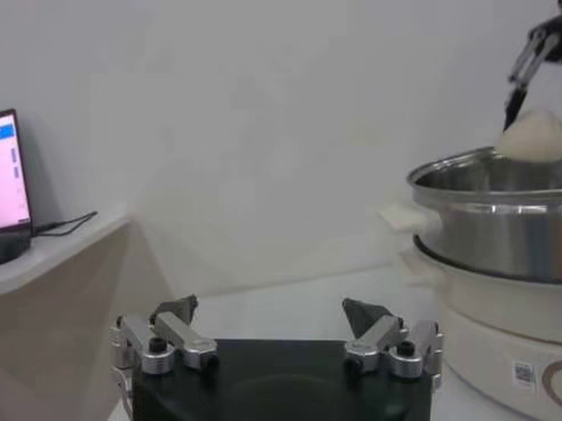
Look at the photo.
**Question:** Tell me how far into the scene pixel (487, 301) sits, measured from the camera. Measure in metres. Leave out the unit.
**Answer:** 0.348

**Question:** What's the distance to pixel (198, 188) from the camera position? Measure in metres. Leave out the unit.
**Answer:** 0.739

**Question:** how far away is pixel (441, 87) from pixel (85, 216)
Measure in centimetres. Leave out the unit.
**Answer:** 72.3

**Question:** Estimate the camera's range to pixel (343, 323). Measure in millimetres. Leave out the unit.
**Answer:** 580

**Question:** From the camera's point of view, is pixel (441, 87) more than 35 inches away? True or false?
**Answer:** False.

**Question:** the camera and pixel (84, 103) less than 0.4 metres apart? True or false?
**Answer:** False.

